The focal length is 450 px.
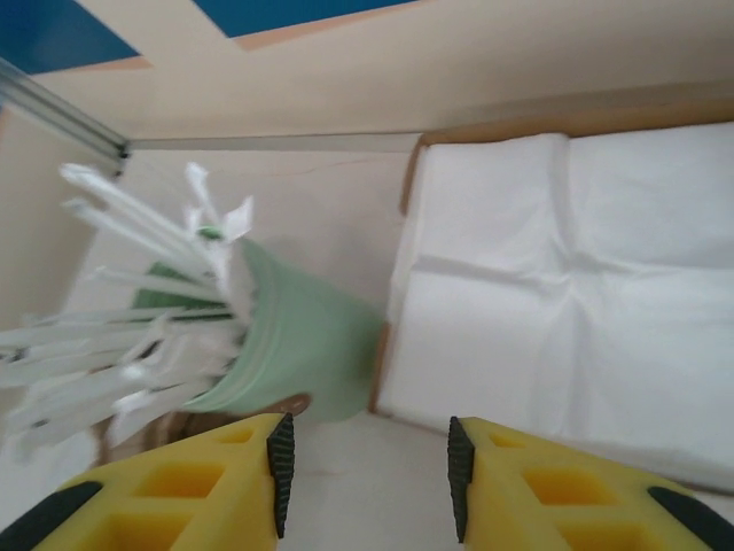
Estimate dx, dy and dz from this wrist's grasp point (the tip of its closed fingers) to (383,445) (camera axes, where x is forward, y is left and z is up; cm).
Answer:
(24.1, -1.3, -9.3)

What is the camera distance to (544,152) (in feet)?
0.983

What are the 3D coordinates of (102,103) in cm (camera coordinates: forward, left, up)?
(58.3, 34.3, 22.4)

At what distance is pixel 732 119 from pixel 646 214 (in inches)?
2.77

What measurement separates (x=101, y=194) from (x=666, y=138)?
1.072ft

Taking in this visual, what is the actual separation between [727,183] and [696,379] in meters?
0.109

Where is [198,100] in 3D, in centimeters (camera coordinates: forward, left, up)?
(49.8, 18.4, 19.5)

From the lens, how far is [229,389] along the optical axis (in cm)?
23.1

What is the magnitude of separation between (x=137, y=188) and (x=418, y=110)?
412 millimetres

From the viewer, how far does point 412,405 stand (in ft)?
0.926

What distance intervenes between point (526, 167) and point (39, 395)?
30.2cm

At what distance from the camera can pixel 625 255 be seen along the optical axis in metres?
0.261

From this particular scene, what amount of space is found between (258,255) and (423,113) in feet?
0.760

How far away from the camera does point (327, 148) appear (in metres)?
0.467

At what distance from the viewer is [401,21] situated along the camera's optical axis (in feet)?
1.001

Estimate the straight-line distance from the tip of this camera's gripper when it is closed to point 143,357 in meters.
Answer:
0.112

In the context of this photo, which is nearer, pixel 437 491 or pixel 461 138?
pixel 437 491

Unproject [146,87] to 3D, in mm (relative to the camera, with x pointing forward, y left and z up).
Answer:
(505, 247, 212)

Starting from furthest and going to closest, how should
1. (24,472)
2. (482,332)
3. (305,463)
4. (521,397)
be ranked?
(24,472)
(305,463)
(482,332)
(521,397)

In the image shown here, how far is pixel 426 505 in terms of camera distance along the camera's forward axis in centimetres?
30.8

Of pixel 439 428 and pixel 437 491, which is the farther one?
pixel 437 491

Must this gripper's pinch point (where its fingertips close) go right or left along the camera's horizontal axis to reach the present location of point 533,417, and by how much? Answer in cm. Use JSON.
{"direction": "right", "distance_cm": 9.3}

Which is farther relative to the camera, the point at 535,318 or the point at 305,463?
the point at 305,463

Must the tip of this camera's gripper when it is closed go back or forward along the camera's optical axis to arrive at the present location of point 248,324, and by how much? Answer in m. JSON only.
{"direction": "forward", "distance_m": 0.129}

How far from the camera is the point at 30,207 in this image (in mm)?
623

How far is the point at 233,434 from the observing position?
82 mm

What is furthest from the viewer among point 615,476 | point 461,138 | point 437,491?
point 461,138
